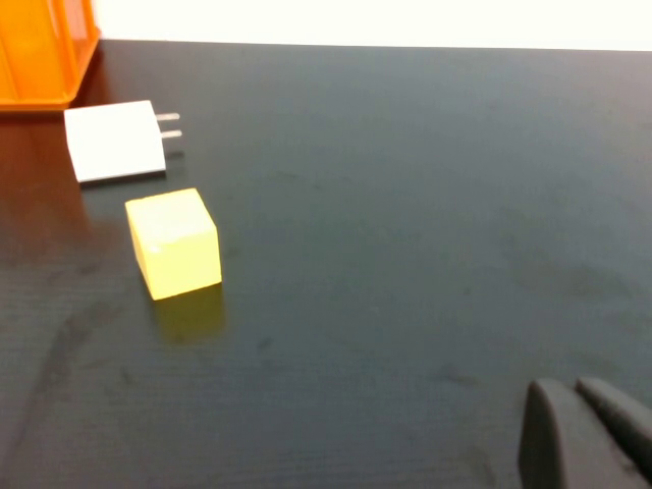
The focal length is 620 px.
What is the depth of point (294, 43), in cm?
57.3
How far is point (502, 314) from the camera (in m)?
0.318
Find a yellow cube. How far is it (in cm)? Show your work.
Location: (173, 228)
Opposite edges: (165, 194), (187, 291)
Apparent span = sqrt((187 - 165)^2 + (291 - 194)^2) = 99 px
Real span ≈ 5.0 cm
Depth = focal length * real span / apparent span = 620 * 5.0 / 99 = 31.3 cm
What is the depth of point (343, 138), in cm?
44.1
